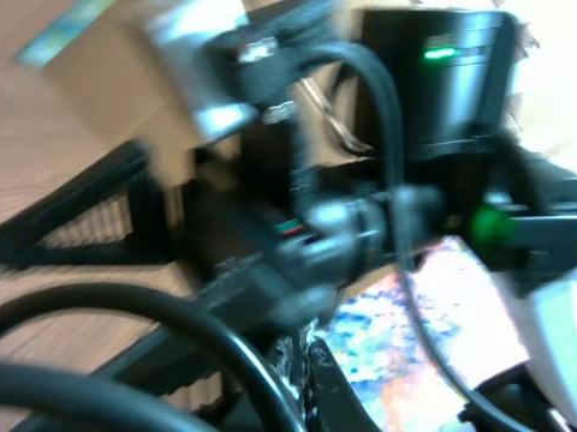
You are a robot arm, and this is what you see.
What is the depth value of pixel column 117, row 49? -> 32.2 inches
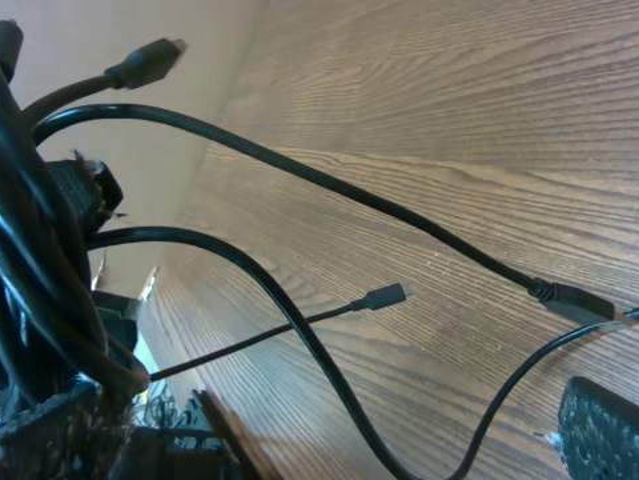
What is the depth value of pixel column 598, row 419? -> 3.0 inches
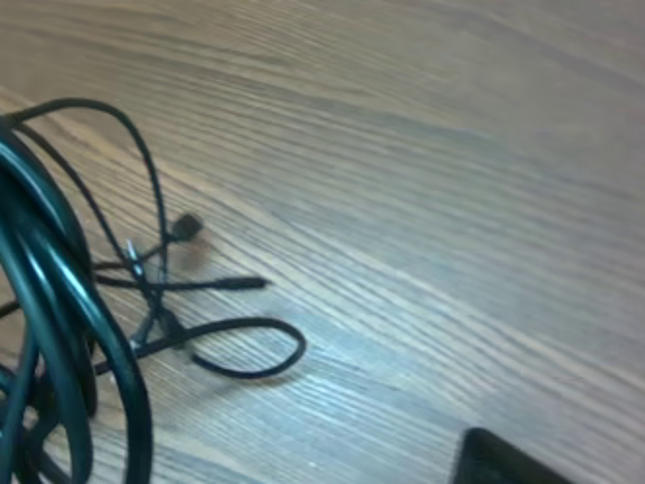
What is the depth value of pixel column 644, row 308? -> 17.7 inches
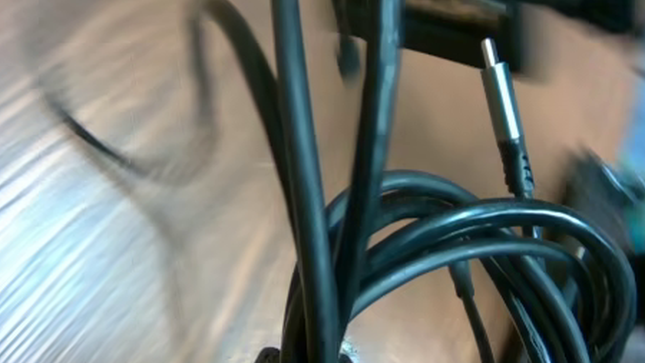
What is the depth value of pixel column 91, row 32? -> 11.6 inches
